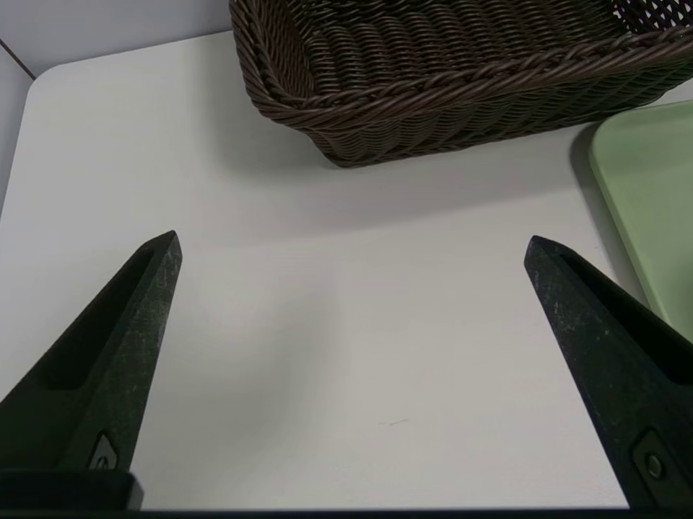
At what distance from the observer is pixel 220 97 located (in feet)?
1.228

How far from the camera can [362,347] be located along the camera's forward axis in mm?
279

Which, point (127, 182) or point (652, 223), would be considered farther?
point (127, 182)

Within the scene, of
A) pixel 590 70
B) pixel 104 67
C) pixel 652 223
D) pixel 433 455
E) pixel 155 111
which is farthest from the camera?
pixel 104 67

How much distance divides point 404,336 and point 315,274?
69mm

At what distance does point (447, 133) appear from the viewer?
0.302 m

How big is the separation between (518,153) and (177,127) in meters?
0.258

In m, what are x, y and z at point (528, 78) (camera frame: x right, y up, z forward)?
(0.087, 0.087, 0.228)

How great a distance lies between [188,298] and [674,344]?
271mm

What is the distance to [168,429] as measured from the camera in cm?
26.8

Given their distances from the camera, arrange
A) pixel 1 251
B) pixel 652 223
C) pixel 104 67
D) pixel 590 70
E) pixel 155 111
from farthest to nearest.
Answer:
pixel 104 67 > pixel 155 111 > pixel 1 251 > pixel 652 223 > pixel 590 70

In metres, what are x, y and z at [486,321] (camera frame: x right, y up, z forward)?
(0.082, -0.036, 0.279)

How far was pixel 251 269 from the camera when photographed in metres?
0.306

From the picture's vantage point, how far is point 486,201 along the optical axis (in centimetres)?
31.3

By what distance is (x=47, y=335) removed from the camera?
0.300m

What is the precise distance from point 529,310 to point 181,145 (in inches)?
10.87

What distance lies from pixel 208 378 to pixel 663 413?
0.811 feet

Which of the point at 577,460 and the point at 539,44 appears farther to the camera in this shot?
the point at 539,44

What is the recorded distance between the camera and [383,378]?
27.0 cm

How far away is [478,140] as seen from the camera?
322 mm

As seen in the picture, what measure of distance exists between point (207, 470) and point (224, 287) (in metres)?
0.111

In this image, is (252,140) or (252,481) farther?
(252,140)

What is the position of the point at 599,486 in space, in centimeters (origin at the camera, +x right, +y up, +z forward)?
(12.7, -11.4, 24.0)
